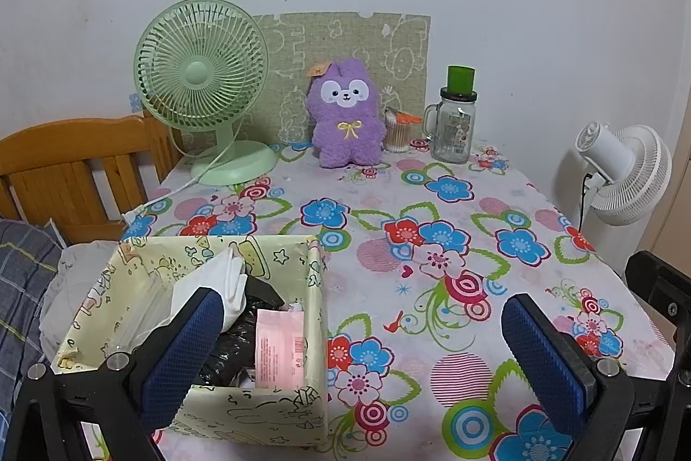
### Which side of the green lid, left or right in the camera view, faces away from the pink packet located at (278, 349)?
right

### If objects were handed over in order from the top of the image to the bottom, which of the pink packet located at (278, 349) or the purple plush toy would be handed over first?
the purple plush toy

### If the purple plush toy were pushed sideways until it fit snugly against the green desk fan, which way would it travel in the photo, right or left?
left

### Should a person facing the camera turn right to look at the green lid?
no

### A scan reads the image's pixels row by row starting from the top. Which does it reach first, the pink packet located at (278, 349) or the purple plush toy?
the purple plush toy

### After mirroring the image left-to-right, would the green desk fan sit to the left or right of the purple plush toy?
right

